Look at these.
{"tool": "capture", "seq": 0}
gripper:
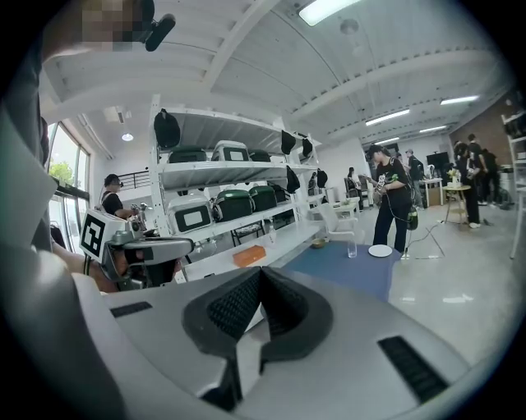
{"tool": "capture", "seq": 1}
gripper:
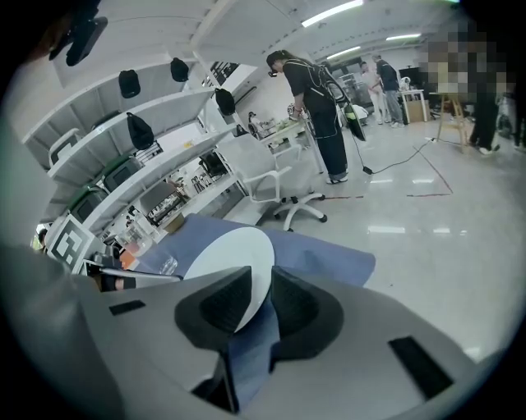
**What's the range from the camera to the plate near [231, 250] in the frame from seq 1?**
Approximately 16 centimeters

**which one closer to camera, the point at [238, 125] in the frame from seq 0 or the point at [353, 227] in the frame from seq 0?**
The point at [238, 125] in the frame from seq 0

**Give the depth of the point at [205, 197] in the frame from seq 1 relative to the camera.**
Approximately 91 centimeters

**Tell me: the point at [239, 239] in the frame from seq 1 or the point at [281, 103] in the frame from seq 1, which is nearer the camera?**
The point at [239, 239] in the frame from seq 1

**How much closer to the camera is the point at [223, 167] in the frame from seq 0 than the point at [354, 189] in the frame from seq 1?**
27 centimeters

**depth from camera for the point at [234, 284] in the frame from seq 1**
Approximately 8 centimeters

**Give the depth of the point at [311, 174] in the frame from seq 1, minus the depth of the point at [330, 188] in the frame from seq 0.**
-397 centimeters

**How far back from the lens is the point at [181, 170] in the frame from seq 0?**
Approximately 62 centimeters

